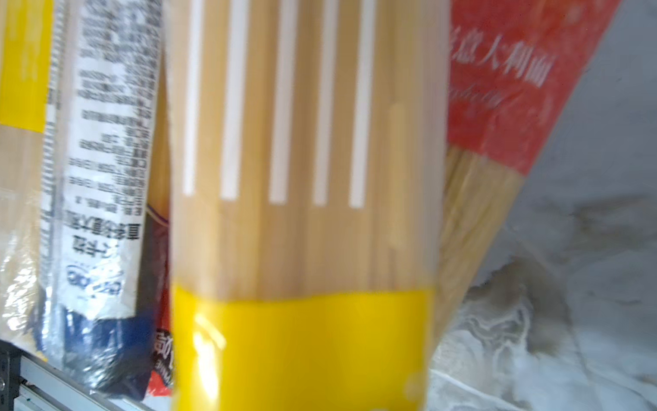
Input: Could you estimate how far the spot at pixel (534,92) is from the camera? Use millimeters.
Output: 124
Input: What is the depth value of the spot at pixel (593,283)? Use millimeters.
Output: 147
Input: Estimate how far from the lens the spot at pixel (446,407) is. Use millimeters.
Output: 165
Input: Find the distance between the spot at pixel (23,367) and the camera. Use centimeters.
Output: 26.7
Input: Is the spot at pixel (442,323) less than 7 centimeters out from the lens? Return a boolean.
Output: false
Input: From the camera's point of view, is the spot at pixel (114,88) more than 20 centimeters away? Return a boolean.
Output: false
